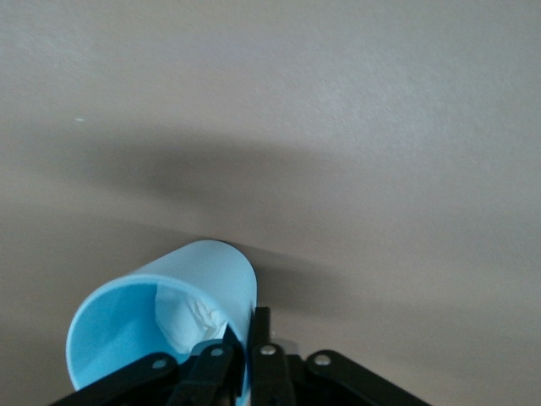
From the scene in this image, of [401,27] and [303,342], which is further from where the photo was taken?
[303,342]

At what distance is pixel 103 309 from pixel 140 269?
0.026 metres

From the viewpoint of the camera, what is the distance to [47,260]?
21.2cm

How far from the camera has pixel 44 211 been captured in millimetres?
204

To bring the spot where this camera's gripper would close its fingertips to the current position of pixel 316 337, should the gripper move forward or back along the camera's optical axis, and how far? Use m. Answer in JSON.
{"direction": "forward", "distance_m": 0.048}

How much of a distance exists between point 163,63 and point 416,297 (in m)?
0.203

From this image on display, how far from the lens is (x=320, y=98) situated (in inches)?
7.05

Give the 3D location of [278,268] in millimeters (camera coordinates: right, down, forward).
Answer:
(4, 40, 203)

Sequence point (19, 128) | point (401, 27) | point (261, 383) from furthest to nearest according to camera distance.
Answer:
point (19, 128) → point (401, 27) → point (261, 383)

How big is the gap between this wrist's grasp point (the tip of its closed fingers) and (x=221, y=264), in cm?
3.3

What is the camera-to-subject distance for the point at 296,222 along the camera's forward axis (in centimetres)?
19.5

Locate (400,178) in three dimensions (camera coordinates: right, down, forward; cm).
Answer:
(7.3, -1.5, 18.6)

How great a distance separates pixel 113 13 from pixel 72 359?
0.172m

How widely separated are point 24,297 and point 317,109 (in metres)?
0.227

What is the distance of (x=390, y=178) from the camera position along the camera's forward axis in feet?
0.612

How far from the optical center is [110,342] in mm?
154

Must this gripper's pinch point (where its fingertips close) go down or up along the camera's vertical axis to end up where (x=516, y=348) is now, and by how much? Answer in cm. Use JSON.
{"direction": "down", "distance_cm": 3.2}

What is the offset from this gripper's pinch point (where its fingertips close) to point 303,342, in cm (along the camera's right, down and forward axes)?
(3.1, 3.0, 5.0)

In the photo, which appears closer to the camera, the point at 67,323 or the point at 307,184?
the point at 307,184

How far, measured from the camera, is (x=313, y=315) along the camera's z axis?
209mm

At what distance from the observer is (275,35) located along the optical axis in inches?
6.82

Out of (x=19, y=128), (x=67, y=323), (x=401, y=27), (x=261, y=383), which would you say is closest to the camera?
(x=261, y=383)

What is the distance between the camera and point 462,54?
170mm

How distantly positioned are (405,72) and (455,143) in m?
0.048

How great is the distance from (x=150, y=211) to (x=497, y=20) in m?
0.216

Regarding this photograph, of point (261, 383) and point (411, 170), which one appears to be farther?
point (411, 170)

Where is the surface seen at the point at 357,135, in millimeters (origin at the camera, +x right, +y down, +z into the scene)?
(48, -38, 182)
